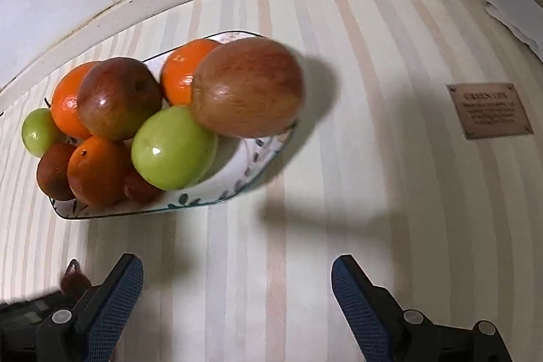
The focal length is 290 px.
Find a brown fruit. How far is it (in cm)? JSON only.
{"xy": [247, 85], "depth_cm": 13.7}
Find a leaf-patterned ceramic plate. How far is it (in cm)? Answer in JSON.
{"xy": [242, 161], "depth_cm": 19.8}
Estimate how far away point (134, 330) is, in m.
0.199
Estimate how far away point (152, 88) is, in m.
0.187
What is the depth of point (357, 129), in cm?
18.5
